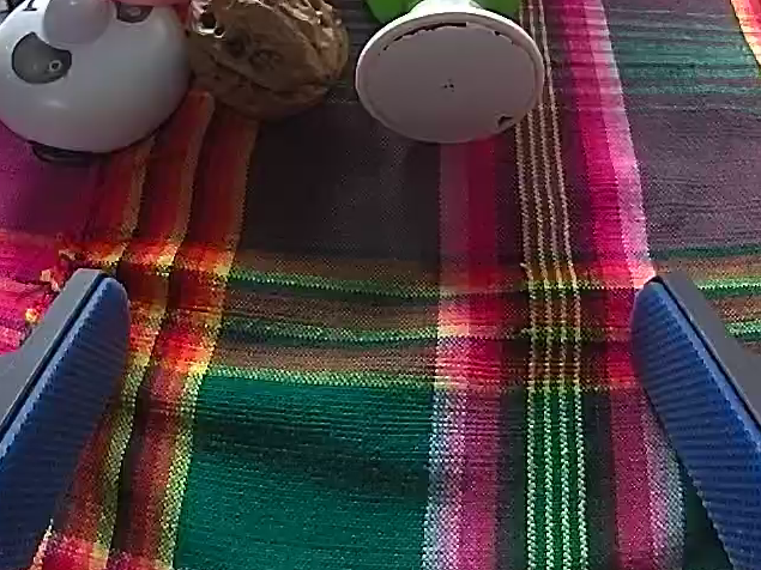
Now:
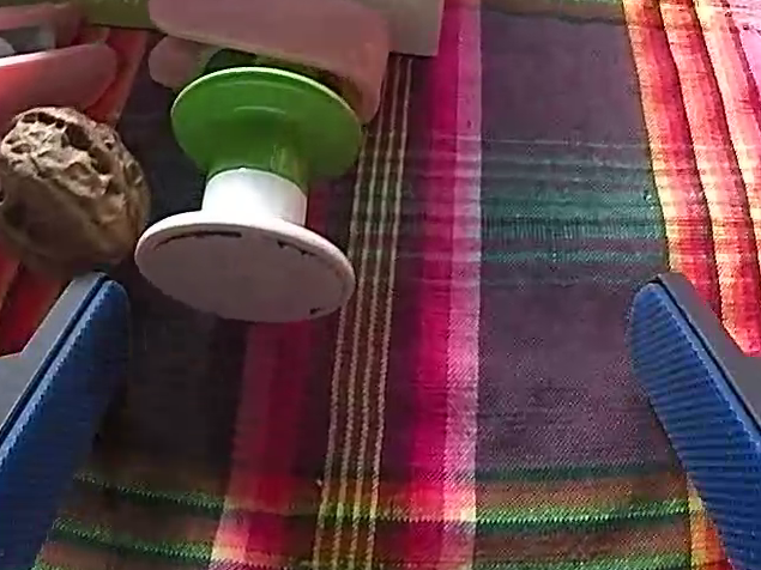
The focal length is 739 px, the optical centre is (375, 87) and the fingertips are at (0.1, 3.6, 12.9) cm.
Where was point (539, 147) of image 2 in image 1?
[651, 15]
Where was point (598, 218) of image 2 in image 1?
[708, 63]
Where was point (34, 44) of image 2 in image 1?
out of view
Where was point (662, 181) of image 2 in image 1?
[751, 39]
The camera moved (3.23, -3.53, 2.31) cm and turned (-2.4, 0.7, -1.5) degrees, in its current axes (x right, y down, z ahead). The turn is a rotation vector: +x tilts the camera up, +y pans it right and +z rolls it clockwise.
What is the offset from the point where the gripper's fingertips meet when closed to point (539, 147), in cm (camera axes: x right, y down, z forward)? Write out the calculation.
In image 1: (651, 15)
Lens distortion: small
Without the rotation = (651, 15) rotated by (2.4, -0.7, 1.5) degrees = (644, -9)
Parallax in y = -9 - 147 = -156 px
Pixels from centre = -9 - 87 = -96 px
Depth = (focal length × move down - pixels from centre × move ahead) / parallax = (739 × (-3.53) - (-96) × 2.31) / (-156) = (-2608.67 - (-221.76)) / (-156) = -2386.91 / (-156) = 15.3 cm
Right of the camera = (x - centre x) × depth / focal length = (539 - 375) × 15.3 / 739 = 3.4 cm
Down from the camera = (y - centre y) × depth / focal length = (147 - 87) × 15.3 / 739 = 1.2 cm
Offset = (right, down, depth) - fingertips = (3.4, 1.2, 15.3) - (0.1, 3.6, 12.9) = (3.3, -2.4, 2.4) cm
Would the fingertips close on that exact spot? no
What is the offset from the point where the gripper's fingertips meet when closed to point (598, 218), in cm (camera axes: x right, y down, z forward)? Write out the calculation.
In image 1: (708, 63)
Lens distortion: noticeable, but triangulation still works here
Without the rotation = (708, 63) rotated by (2.4, -0.7, 1.5) degrees = (699, 41)
Parallax in y = 41 - 218 = -177 px
Pixels from centre = 41 - 87 = -46 px
Depth = (focal length × move down - pixels from centre × move ahead) / parallax = (739 × (-3.53) - (-46) × 2.31) / (-177) = (-2608.67 - (-106.26)) / (-177) = -2502.41 / (-177) = 14.1 cm
Right of the camera ≈ 4.5 cm
Down from the camera ≈ 2.6 cm
Offset = (right, down, depth) - fingertips = (4.5, 2.6, 14.1) - (0.1, 3.6, 12.9) = (4.4, -1.0, 1.2) cm
Would the fingertips close on that exact spot? maybe
